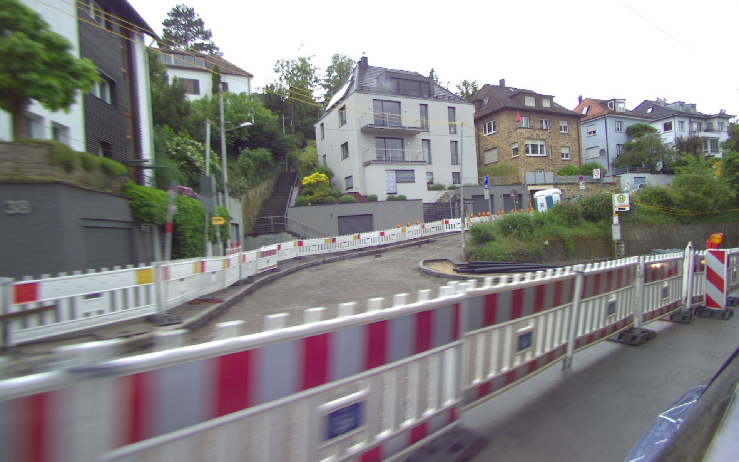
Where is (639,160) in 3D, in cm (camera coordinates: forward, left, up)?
(4422, -3182, 740)

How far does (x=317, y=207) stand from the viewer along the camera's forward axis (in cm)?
2755

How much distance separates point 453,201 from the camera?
31.1 m

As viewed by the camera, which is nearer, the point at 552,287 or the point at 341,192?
the point at 552,287

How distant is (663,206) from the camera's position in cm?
2510

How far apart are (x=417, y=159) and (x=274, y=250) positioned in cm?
2010

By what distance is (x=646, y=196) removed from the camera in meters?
25.2

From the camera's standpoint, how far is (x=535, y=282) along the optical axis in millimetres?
13897

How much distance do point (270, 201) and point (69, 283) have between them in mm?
25695

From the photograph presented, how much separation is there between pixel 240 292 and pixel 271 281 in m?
4.41

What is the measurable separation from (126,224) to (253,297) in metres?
4.29

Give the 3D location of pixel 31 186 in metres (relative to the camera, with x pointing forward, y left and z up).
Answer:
(6.93, 6.05, 0.69)

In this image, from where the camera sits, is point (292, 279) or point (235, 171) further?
point (235, 171)

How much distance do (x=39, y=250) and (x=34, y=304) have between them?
4.64ft

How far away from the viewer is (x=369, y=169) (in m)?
31.3

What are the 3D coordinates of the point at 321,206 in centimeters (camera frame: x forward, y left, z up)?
(2760, 307, 140)

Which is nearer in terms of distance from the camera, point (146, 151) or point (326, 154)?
point (146, 151)

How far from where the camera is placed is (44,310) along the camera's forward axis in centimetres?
599

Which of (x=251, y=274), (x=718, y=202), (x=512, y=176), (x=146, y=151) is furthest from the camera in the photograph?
(x=512, y=176)

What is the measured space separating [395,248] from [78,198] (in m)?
20.0

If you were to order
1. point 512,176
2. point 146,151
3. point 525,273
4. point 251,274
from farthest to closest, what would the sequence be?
point 512,176 > point 146,151 > point 525,273 > point 251,274

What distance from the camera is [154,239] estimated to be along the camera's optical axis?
12.0 m

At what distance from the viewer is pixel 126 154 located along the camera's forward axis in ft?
51.0
